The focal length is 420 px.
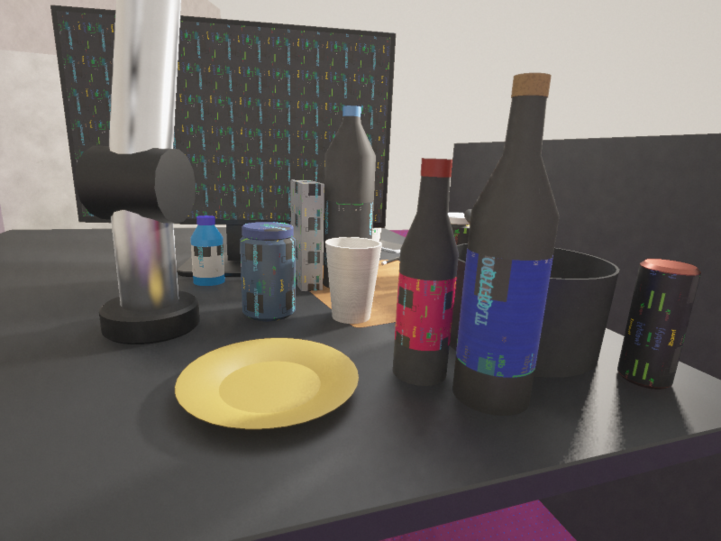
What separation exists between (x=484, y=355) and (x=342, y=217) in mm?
396

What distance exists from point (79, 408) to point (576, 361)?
0.50 metres

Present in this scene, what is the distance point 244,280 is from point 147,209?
0.16 m

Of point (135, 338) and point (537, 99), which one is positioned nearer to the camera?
point (537, 99)

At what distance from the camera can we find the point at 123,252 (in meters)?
0.51

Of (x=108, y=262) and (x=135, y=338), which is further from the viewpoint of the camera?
(x=108, y=262)

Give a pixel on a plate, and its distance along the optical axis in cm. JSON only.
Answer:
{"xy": [267, 383], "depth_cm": 42.9}

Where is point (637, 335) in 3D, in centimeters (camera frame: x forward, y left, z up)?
(45.5, -29.8, -7.0)

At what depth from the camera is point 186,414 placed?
1.249 feet

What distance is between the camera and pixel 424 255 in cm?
41.1

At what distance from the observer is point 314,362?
470mm

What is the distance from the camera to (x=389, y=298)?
2.352 feet

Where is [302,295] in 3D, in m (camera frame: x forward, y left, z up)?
(0.718, 0.099, -0.042)

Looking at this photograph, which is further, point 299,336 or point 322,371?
point 299,336

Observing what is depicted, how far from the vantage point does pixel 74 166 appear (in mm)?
795

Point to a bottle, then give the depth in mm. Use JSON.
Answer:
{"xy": [207, 252], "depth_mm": 733}

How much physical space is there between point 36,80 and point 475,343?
1.31 metres

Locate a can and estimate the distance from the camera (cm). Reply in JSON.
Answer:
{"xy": [658, 322], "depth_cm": 43.8}

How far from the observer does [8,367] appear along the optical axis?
448 millimetres

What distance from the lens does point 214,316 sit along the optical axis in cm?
60.8
